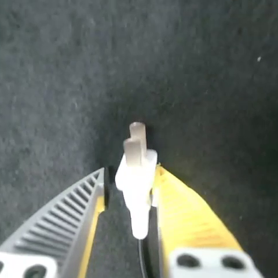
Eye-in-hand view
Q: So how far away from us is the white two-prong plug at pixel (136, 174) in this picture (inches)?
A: 4.2 in
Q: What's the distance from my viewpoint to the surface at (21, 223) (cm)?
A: 12.9 cm
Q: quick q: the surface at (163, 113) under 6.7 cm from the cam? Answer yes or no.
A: no
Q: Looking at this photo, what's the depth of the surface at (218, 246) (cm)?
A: 8.1 cm
